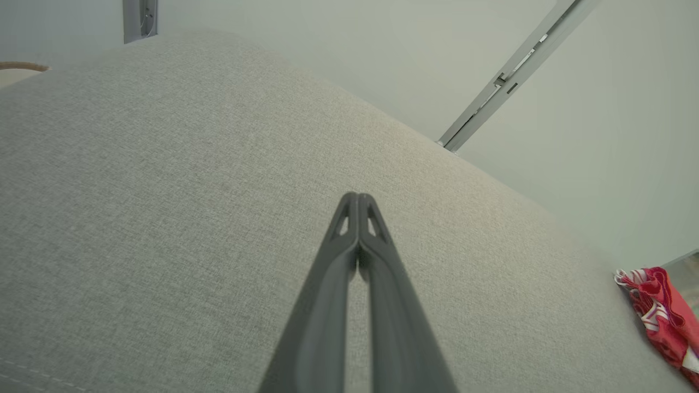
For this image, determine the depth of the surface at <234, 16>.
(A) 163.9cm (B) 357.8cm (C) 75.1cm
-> C
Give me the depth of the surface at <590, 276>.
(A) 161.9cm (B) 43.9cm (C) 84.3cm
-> B
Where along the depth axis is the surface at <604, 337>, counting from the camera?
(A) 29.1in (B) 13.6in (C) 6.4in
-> B
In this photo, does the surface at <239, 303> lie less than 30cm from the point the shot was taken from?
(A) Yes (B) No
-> A
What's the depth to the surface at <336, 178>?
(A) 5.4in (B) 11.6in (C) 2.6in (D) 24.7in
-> B
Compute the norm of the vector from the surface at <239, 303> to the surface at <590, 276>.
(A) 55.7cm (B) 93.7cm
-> A
